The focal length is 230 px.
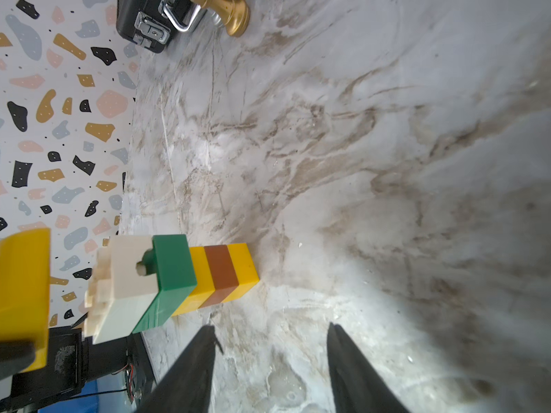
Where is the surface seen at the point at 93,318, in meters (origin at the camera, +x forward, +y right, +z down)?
(0.115, -0.092, 0.053)

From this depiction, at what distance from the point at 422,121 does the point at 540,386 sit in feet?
0.322

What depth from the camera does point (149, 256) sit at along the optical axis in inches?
5.04

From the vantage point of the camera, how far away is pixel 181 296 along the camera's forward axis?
133mm

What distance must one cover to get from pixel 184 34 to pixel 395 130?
32.5 centimetres

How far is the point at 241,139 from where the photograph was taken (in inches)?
8.06

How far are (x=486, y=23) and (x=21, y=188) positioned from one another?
0.730m

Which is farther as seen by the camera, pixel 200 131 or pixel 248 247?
pixel 200 131

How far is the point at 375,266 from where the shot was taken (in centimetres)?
11.8

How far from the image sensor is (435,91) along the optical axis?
0.103 metres

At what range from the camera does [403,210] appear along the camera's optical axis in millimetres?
110

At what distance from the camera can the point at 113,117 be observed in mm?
537

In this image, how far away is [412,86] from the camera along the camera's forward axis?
0.110 m

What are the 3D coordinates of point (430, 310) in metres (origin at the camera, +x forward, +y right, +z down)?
(0.100, 0.066, 0.042)

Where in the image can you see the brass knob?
(232, 13)

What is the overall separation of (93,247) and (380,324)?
71.7 centimetres

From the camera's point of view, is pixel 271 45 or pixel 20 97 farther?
pixel 20 97

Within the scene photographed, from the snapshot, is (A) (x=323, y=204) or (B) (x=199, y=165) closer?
(A) (x=323, y=204)
